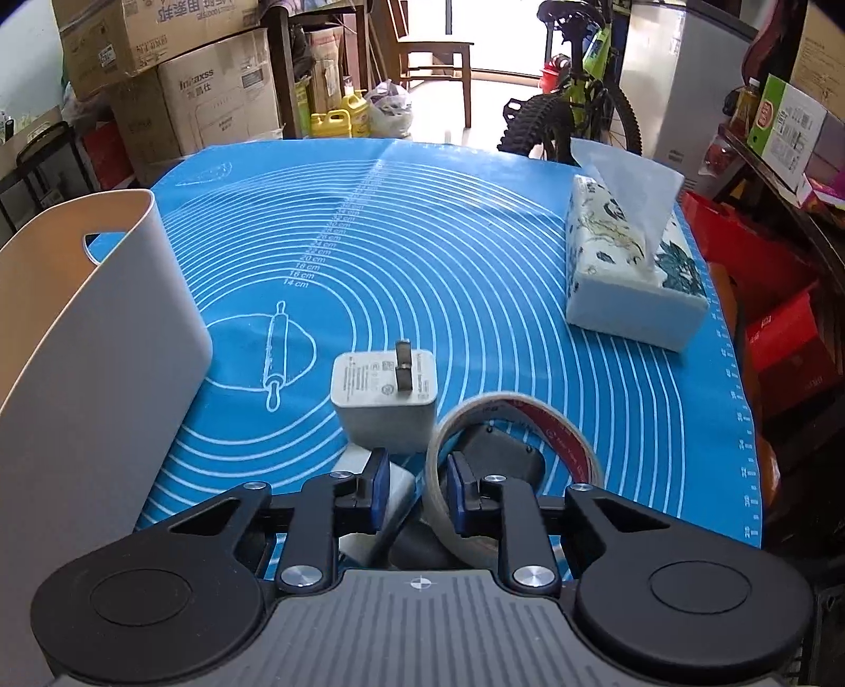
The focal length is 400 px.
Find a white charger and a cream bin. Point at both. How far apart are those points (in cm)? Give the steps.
White charger: at (381, 402), depth ≈ 16.3 cm
Cream bin: at (101, 328), depth ≈ 12.8 cm
Gap across the image ≈ 12.6 cm
Depth gap = 16.3 − 12.8 = 3.5 cm
Distance = √(gap across the image² + depth gap²) = √(12.6² + 3.5²) = 13.1 cm
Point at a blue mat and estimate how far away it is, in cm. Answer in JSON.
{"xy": [449, 265], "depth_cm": 28.9}
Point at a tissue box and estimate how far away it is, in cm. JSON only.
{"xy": [629, 275], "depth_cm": 20.7}
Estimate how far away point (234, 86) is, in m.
0.752
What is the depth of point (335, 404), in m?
0.164
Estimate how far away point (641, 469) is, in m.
0.192
